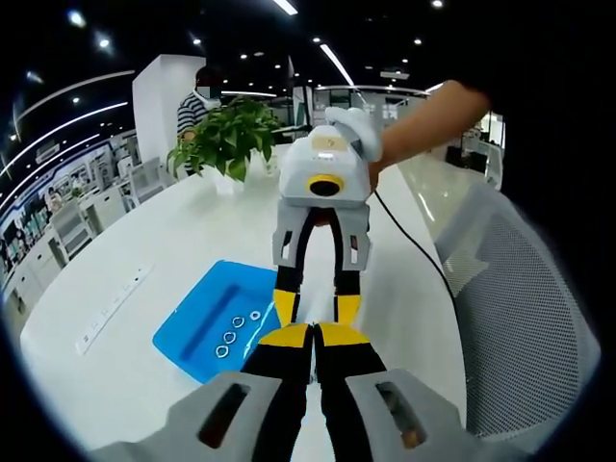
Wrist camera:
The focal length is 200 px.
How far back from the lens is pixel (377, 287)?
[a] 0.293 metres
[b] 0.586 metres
a
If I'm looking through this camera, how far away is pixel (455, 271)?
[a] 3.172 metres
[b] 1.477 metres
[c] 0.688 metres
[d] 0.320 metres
d
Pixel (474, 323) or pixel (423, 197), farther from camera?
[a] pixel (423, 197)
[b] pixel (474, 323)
a
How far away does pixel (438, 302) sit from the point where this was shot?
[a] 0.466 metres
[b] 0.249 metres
b
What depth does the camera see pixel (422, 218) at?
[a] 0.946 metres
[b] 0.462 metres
b
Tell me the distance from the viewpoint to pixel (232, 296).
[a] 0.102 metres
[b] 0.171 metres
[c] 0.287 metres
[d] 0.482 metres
c
